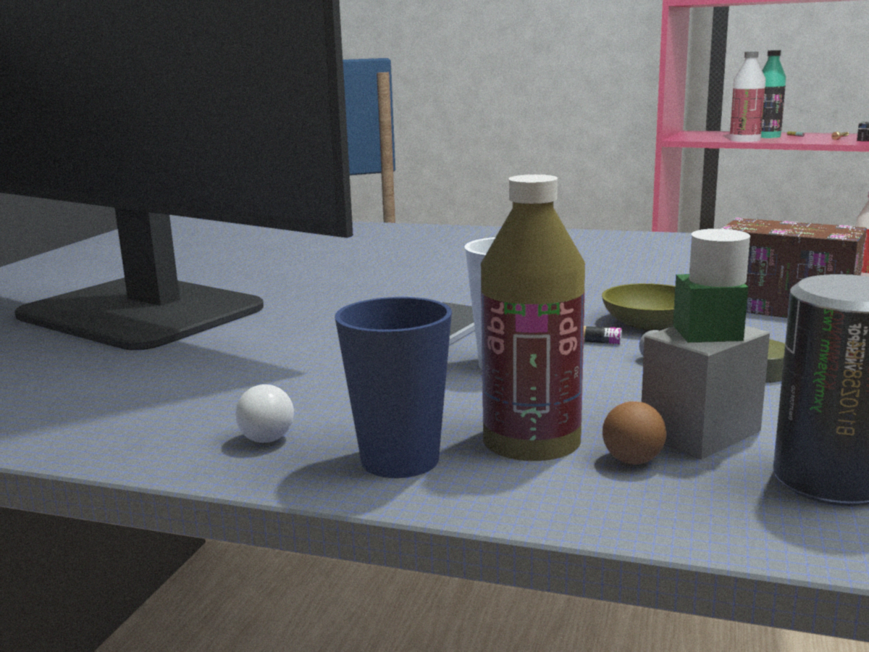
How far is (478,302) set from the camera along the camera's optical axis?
0.71 m

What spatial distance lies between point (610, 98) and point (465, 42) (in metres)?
0.69

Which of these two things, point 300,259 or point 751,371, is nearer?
point 751,371

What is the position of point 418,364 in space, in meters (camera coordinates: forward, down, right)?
(0.528, 0.023, -0.010)

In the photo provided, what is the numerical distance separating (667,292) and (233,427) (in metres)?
0.45

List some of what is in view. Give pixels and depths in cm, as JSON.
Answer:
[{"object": "cup", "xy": [396, 380], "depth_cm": 52.9}, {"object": "cylinder", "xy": [719, 257], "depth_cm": 55.2}]

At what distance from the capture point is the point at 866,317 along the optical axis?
1.542 feet

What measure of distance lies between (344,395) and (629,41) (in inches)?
124.35

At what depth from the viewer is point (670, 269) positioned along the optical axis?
3.365 ft

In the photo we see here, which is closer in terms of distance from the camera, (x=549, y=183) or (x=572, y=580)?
(x=572, y=580)

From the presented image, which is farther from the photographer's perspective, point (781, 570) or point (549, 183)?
point (549, 183)

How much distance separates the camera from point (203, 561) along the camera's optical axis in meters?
1.60

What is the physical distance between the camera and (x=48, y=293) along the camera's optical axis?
3.302 ft

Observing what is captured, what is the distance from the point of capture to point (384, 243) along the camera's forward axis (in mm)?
1207

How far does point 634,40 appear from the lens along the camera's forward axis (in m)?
3.49

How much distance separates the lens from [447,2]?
378.6 centimetres

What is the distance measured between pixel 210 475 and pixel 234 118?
1.100 feet

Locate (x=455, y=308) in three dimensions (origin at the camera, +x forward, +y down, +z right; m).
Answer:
(0.876, -0.018, 0.020)
